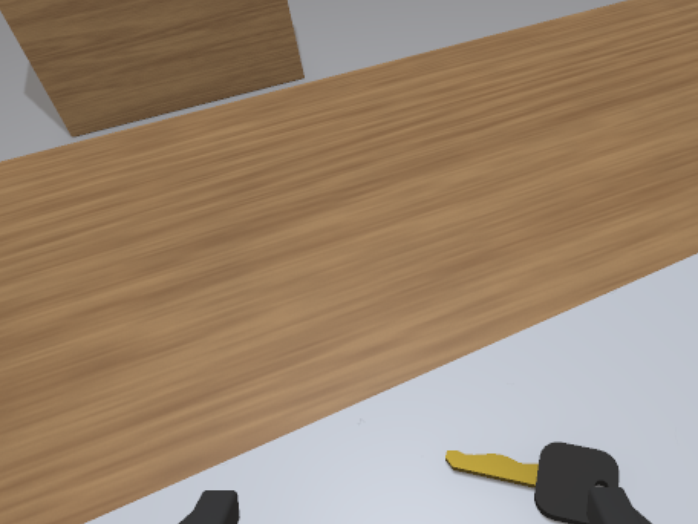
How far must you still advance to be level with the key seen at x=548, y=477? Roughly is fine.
around 2 centimetres
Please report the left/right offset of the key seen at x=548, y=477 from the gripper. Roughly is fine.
right by 4 centimetres
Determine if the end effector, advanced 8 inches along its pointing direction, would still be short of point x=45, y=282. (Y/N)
N
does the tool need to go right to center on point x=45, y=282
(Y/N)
N
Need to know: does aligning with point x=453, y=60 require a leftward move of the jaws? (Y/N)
N
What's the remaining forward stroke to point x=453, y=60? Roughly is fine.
around 27 centimetres
